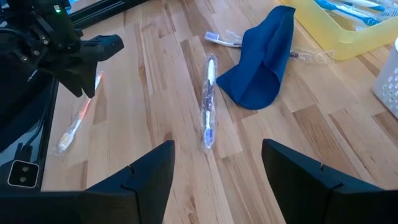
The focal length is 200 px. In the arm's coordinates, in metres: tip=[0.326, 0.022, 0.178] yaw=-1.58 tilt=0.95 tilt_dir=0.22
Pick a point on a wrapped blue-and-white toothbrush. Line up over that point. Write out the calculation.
Wrapped blue-and-white toothbrush: pixel (208, 102)
Going straight down, the gripper lands at: (255, 198)
Error right in the image ~ -0.056 m
Error up in the image ~ 0.151 m
Image right, in the arm's axes = (cos(yaw), sin(yaw)) = (cos(-1.58), sin(-1.58)) = (-0.009, -1.000)
Image up, in the arm's axes = (-sin(yaw), cos(yaw)) = (1.000, -0.009)
Move = error right * image right + error up * image up = -0.056 * (-0.009, -1.000) + 0.151 * (1.000, -0.009) = (0.152, 0.055) m
Target = tip + move = (0.326, 0.022) + (0.152, 0.055) = (0.478, 0.077) m
Distance to move = sqrt(0.152**2 + 0.055**2) = 0.162 m
Lined up before moving (within 0.02 m)? 0.162 >= 0.02, so no
